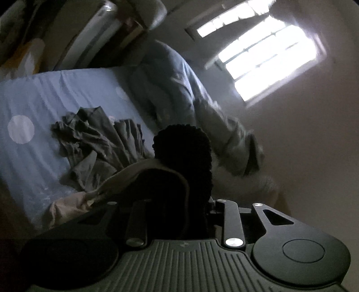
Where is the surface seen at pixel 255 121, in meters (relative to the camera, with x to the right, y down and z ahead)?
(0.658, -0.295, 1.432)

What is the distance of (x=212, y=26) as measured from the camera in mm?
1155

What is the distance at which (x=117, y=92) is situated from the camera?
2.490 feet

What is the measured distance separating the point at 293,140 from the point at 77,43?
193.6cm

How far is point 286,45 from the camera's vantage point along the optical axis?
113.8cm

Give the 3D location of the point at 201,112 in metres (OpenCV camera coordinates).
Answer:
(0.098, -0.236, 0.933)

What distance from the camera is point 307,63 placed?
1.139m

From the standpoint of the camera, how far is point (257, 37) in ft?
3.790

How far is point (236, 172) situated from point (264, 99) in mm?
783

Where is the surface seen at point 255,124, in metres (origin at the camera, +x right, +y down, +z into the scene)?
(0.657, -0.272, 1.443)

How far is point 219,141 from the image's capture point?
100.8 cm

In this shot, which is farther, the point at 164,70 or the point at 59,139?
the point at 164,70

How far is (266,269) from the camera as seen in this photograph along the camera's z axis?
0.044 m

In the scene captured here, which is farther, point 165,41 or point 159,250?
point 165,41

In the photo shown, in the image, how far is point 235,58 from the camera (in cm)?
129.4

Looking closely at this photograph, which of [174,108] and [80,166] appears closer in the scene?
[80,166]

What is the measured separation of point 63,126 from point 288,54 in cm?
180.7

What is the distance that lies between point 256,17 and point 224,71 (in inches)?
24.18

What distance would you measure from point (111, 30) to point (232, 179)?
124.7 cm

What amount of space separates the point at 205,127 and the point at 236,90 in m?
0.666

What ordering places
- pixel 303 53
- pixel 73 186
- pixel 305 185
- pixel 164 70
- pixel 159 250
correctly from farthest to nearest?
pixel 305 185, pixel 303 53, pixel 164 70, pixel 73 186, pixel 159 250

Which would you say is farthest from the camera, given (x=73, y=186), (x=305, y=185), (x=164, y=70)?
(x=305, y=185)

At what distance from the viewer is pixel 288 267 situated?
1.64 inches
